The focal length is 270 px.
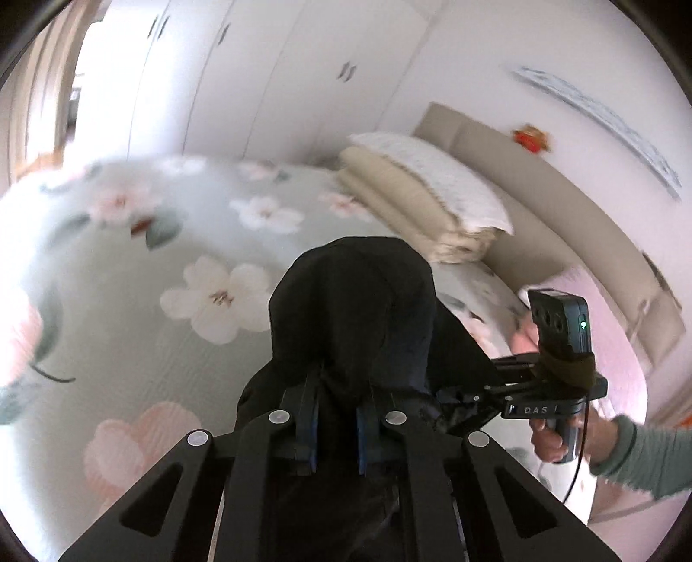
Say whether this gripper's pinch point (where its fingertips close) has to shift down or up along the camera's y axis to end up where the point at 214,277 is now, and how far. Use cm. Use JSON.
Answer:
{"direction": "up", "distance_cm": 6.5}

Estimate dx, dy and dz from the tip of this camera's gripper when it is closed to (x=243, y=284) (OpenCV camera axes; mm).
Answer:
(-177, -52, 325)

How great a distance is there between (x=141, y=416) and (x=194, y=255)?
322mm

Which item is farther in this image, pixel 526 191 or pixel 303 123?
pixel 303 123

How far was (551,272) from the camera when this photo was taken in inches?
36.24

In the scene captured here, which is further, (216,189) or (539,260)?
(539,260)

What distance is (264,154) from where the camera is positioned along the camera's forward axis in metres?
1.637

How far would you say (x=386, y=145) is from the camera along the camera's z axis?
1008 millimetres

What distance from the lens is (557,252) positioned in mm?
898

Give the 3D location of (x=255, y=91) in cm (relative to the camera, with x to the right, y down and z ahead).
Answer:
(-53.6, -125.0, 123.5)

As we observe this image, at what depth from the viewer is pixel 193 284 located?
1.325 feet

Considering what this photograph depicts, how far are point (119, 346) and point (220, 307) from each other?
7.03 inches

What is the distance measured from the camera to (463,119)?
3.794ft

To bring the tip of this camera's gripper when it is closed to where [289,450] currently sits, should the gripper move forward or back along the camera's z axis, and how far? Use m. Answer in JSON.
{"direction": "back", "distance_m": 0.067}

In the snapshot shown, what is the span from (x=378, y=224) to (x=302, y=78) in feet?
4.070

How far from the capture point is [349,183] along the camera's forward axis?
1.107m

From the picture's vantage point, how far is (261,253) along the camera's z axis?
54.4cm

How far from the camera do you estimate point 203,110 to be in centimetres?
116.1

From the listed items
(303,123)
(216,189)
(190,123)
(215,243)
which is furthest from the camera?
(303,123)

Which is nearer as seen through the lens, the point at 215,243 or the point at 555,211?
the point at 215,243

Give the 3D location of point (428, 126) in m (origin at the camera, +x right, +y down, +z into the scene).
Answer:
(0.510, -1.001, 1.306)

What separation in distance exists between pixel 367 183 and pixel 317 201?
29.1cm

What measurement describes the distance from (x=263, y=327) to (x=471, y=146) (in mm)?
1397

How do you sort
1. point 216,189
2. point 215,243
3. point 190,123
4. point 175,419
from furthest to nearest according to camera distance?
point 190,123, point 216,189, point 215,243, point 175,419

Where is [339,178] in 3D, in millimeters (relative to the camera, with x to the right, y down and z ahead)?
(-14, -530, 1146)

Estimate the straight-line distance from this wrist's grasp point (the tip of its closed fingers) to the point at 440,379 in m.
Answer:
0.140

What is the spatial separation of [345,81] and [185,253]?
1.723 metres
